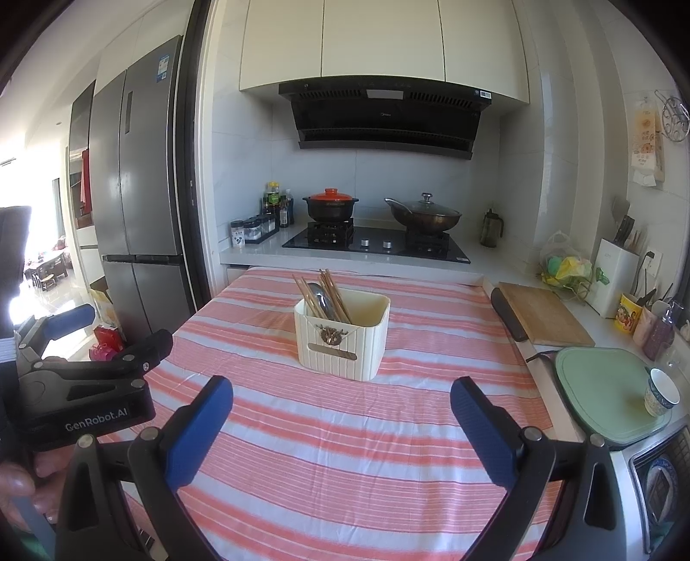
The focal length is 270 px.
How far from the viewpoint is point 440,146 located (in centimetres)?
107.9

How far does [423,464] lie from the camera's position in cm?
31.9

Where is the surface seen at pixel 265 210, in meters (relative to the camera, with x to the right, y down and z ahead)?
(-0.392, -0.453, 1.285)

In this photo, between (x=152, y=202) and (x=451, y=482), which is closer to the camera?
(x=451, y=482)

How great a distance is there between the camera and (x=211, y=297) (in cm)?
102.8

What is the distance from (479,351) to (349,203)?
2.711 ft

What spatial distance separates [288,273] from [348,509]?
0.79 metres

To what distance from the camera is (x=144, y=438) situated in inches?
2.51

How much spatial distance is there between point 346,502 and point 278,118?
64.37 inches

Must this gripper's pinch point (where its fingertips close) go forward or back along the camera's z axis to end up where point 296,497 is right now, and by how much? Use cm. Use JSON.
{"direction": "forward", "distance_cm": 14.5}

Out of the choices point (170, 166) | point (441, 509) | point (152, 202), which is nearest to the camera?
point (441, 509)

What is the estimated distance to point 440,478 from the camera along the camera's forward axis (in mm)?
293

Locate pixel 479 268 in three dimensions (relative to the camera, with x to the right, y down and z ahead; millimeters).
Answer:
(519, -112, 891)

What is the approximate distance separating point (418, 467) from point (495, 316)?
1.777ft

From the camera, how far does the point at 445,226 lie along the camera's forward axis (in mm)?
1002

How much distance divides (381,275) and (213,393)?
0.85 m

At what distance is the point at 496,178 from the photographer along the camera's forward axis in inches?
44.90

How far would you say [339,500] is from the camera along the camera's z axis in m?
0.27

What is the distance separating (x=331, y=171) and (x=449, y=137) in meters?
0.65

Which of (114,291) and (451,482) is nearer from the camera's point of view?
(451,482)

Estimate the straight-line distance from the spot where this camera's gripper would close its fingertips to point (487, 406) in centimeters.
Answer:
7.1

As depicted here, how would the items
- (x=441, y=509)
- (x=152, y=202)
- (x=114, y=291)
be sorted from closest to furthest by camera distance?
(x=441, y=509), (x=152, y=202), (x=114, y=291)

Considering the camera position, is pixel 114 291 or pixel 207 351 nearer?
pixel 207 351

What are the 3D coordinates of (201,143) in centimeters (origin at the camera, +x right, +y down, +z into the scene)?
(-50.5, -56.2, 74.2)

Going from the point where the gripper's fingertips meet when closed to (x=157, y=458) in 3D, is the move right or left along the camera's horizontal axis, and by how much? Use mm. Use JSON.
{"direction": "left", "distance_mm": 60}

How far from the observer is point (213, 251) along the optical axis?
96.3 centimetres

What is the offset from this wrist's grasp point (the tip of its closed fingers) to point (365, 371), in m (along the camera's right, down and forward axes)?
(0.044, 0.098, 0.341)
